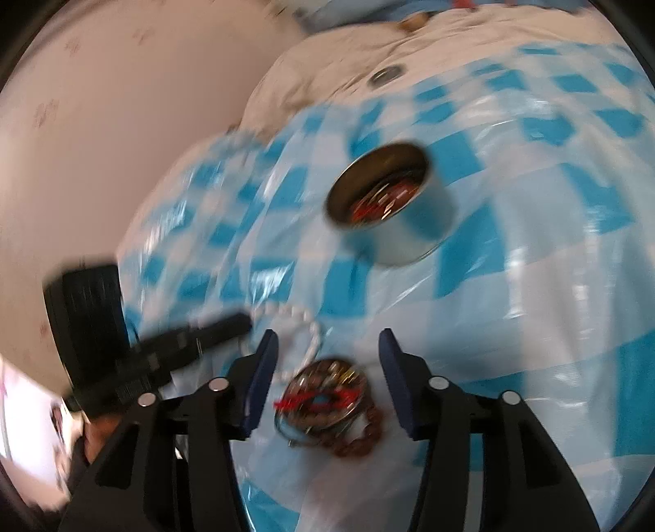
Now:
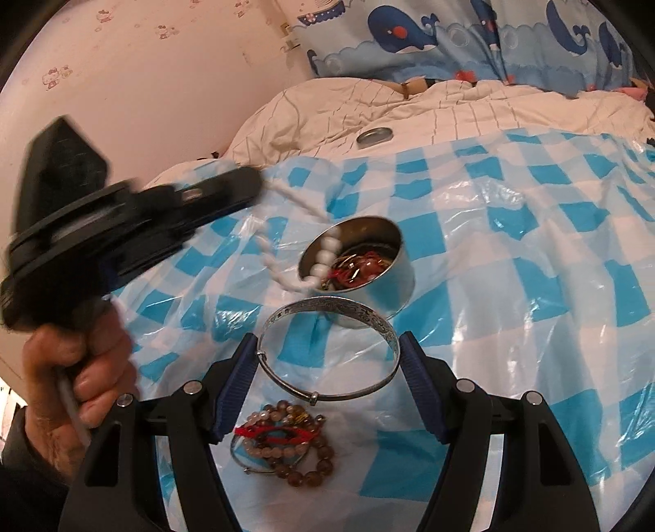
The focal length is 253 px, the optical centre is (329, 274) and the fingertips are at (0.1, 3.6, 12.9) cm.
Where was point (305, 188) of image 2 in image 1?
[320, 135]
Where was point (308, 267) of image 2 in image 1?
[337, 210]
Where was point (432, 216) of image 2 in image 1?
[461, 134]
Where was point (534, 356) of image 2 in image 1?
[602, 279]
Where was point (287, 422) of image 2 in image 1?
[330, 384]
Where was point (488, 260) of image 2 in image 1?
[532, 168]
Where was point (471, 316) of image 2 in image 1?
[524, 234]
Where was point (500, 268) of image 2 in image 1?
[548, 177]
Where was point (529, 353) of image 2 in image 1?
[597, 276]
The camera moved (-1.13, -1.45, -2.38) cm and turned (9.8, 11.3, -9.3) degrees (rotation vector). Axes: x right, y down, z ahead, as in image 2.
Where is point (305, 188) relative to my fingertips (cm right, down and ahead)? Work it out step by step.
In image 1: (320, 135)
Lens distortion: too large to triangulate
Depth by eye ≈ 33.2 cm
Right of the camera ≈ -3.3 cm
Down from the camera ≈ -11.8 cm
From the fingertips = (right, down, depth) − fingertips = (-3.3, -11.8, 33.2) − (0.1, 3.6, 12.9) = (-3.4, -15.4, 20.3) cm
Is that point where the fingertips would close? no
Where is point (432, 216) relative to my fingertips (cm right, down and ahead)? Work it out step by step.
In image 1: (461, 134)
Lens distortion: too large to triangulate
Depth by eye ≈ 25.3 cm
Right of the camera ≈ 11.2 cm
Down from the camera ≈ -6.3 cm
From the fingertips = (right, down, depth) − fingertips = (11.2, -6.3, 25.3) − (0.1, 3.6, 12.9) = (11.1, -9.9, 12.4) cm
Is that point where the fingertips would close? no
